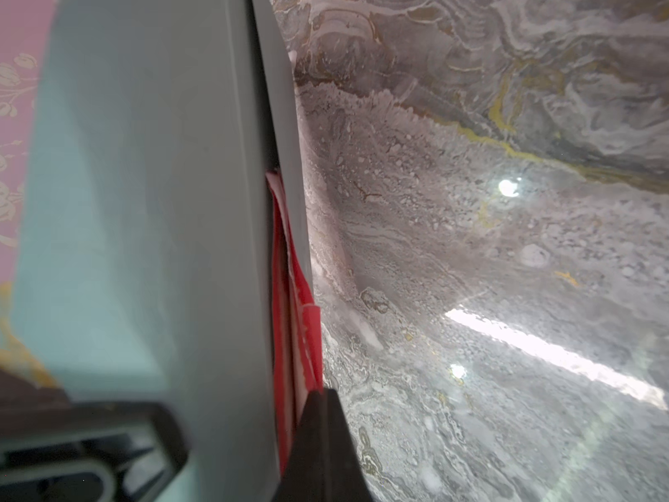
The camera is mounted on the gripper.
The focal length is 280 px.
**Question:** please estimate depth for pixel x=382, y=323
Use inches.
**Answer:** 7.8 in from the camera.

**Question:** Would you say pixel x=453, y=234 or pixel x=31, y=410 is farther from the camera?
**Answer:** Pixel x=453, y=234, I'd say.

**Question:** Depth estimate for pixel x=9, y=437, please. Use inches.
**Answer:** The depth is 2.1 in.

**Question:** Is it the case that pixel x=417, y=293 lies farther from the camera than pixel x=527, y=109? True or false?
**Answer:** True

